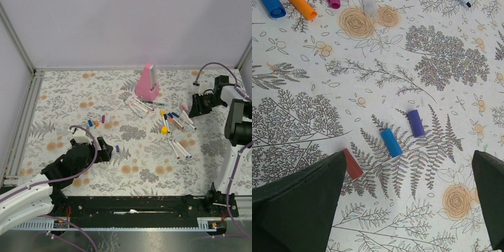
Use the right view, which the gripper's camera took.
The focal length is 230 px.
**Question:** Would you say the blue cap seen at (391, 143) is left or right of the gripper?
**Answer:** The answer is left.

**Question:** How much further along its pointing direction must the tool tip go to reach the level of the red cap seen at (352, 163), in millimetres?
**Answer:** Roughly 35 millimetres.

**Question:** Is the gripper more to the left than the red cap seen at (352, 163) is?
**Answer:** No.

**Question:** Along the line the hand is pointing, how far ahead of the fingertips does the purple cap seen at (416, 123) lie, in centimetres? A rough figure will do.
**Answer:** That'd be 9 centimetres.

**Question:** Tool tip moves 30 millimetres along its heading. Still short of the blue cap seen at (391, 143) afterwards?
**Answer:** Yes.

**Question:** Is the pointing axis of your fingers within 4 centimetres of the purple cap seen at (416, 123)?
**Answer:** No.

